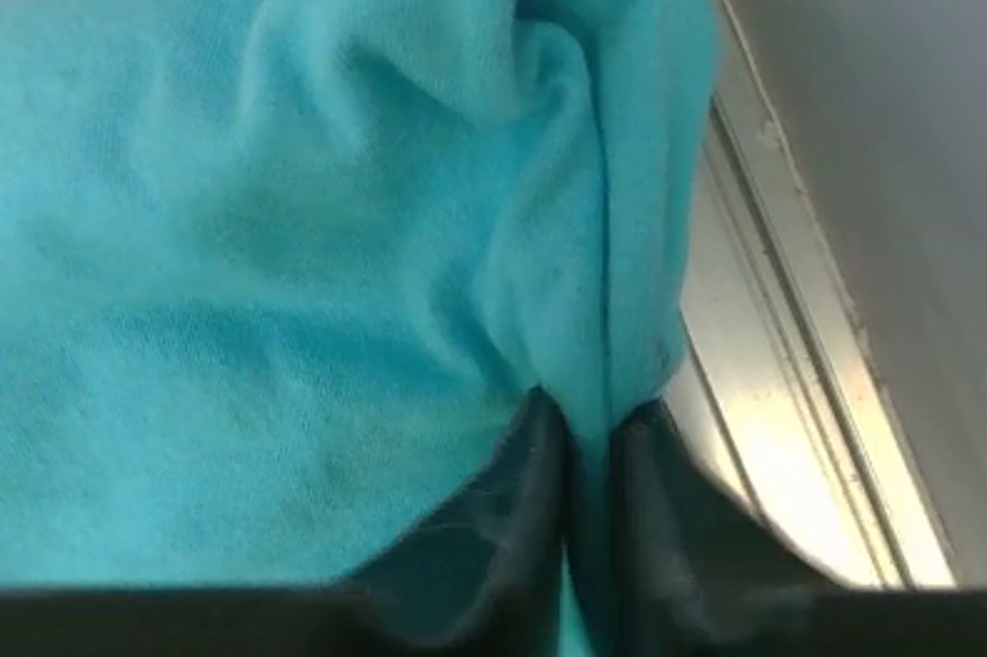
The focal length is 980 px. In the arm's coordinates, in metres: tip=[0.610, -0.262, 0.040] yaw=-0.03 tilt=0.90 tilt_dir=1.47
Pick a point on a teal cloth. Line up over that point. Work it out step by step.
Teal cloth: pixel (278, 151)
Where the gripper would land: (592, 413)
Offset right in the image ≈ -0.044 m
Offset up in the image ≈ 0.038 m
Image right, in the arm's axes = (cos(yaw), sin(yaw)) = (cos(-0.03), sin(-0.03)) = (1.000, -0.030)
Image up, in the arm's axes = (-sin(yaw), cos(yaw)) = (0.030, 1.000)
Move = offset right × image right + offset up × image up = -0.044 × (1.000, -0.030) + 0.038 × (0.030, 1.000) = (-0.043, 0.039) m
New position = tip + move = (0.610, -0.262) + (-0.043, 0.039) = (0.567, -0.223) m
Length of the move = √((-0.043)² + 0.039²) = 0.058 m
Lined up already (within 0.02 m)? 0.058 ≥ 0.02, so no
